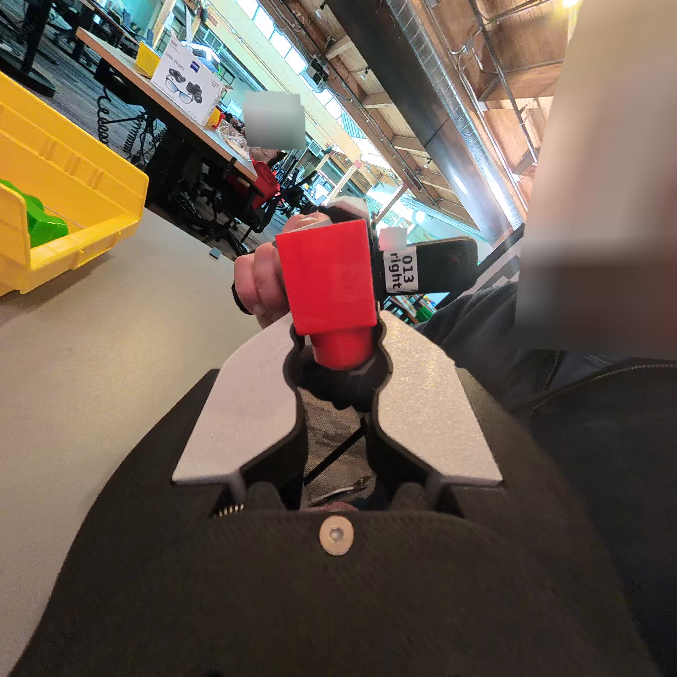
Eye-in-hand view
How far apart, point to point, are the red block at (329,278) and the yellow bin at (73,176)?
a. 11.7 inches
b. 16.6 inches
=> b
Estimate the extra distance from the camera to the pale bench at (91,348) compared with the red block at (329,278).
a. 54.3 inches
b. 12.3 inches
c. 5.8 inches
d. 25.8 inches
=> c
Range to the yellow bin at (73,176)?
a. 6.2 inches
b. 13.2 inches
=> b
